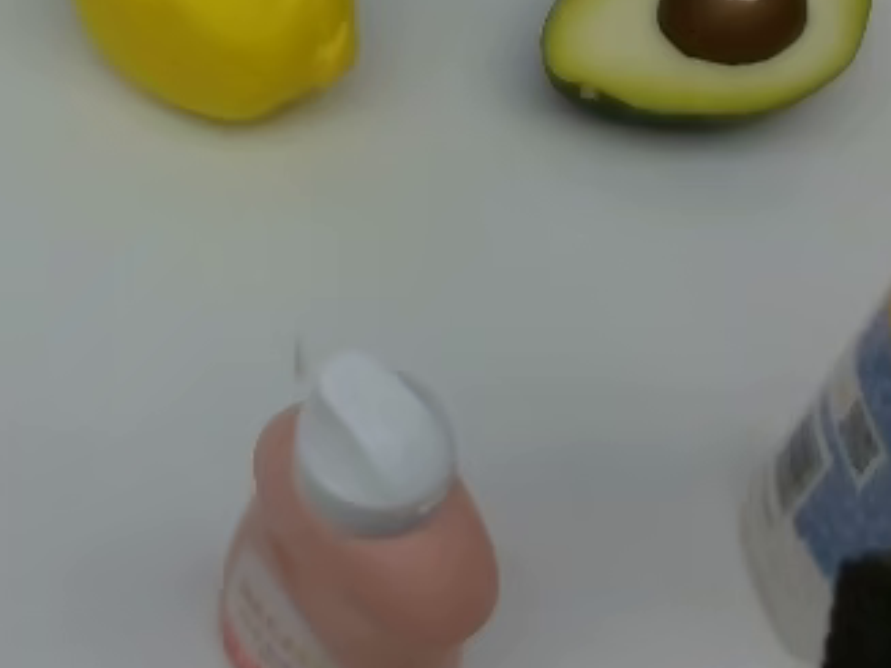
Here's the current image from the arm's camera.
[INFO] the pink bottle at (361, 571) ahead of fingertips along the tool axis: 14.1 centimeters
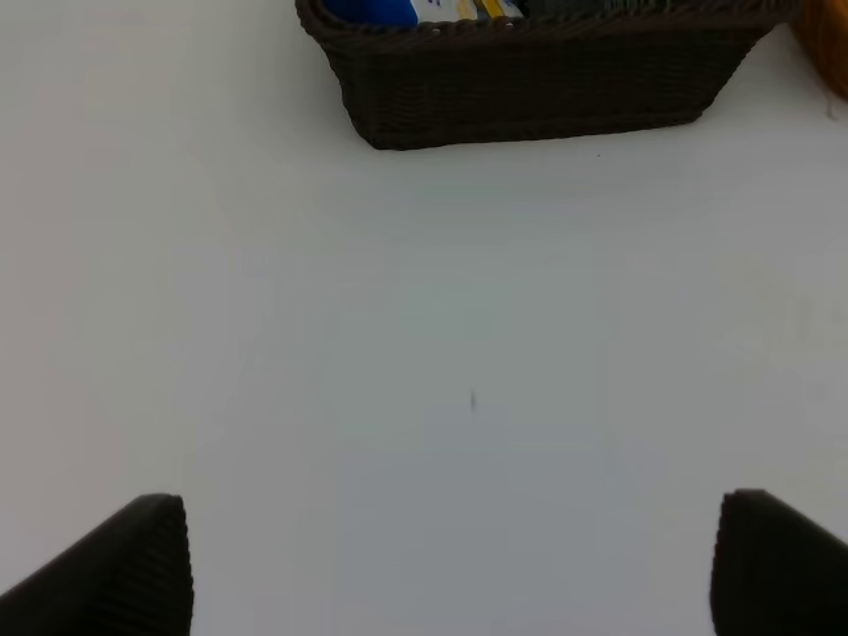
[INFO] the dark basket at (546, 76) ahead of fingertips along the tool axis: 39.2 centimeters
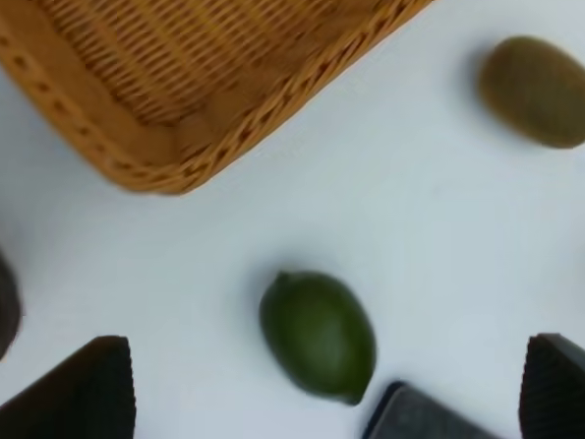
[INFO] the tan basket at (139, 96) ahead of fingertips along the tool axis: 21.7 centimeters
